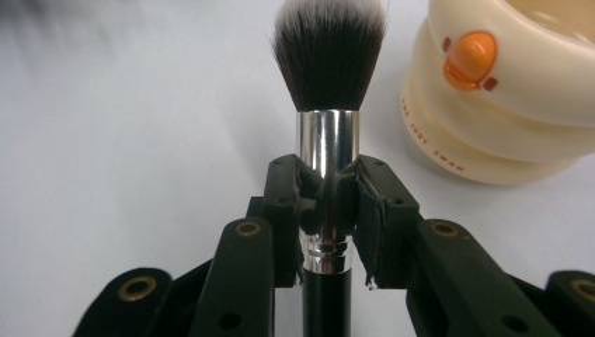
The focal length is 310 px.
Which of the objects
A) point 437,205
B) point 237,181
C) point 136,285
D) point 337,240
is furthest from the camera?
point 237,181

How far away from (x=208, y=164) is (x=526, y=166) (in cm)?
18.1

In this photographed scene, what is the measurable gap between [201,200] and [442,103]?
0.15 meters

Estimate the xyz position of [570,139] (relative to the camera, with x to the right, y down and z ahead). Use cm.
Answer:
(10.9, -1.1, 12.0)

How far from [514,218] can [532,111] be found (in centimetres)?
8.5

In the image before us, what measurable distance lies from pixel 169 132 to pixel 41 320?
0.14 metres

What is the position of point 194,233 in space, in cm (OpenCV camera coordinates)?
(-6.4, 4.1, 18.9)

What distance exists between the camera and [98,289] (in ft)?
0.60

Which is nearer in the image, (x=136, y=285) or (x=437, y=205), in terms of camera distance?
(x=136, y=285)

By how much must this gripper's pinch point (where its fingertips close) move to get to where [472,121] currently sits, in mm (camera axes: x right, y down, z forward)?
(68, -27, 21)

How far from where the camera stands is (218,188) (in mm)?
198

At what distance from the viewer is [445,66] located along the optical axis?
0.389 ft

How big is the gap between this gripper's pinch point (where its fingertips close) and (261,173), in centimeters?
9.1

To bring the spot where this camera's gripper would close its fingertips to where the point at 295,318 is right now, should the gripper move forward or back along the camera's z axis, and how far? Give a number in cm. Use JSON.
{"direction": "forward", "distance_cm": 5.2}

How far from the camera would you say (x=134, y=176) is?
8.22 inches

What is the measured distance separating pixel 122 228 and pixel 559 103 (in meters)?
0.23

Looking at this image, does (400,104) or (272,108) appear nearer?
(400,104)

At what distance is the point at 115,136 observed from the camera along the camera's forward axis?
22.3 centimetres

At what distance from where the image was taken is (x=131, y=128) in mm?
224

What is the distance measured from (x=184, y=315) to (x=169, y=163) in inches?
6.46

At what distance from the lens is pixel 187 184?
0.662 feet

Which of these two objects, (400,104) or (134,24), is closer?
(400,104)

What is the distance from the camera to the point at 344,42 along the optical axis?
0.09 m

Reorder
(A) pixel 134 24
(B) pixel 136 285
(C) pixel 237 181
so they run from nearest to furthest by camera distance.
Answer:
(B) pixel 136 285 < (C) pixel 237 181 < (A) pixel 134 24

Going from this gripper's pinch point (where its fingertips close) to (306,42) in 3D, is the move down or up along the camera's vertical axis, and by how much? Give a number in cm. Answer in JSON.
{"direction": "up", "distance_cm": 4.2}

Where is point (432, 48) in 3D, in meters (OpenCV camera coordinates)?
(0.059, -0.052, 0.132)

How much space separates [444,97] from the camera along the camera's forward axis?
0.14m
